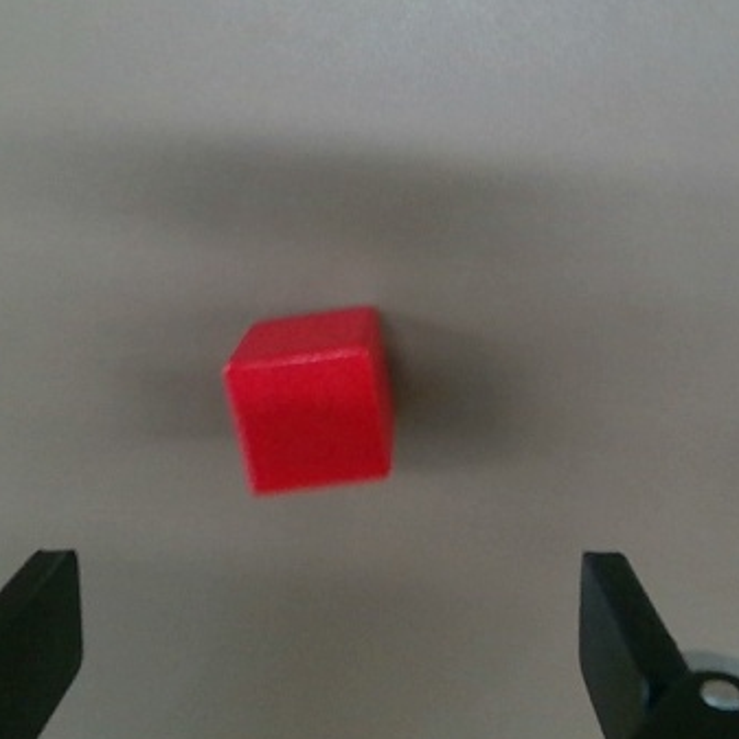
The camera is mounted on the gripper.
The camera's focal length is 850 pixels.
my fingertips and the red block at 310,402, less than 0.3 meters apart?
Yes.
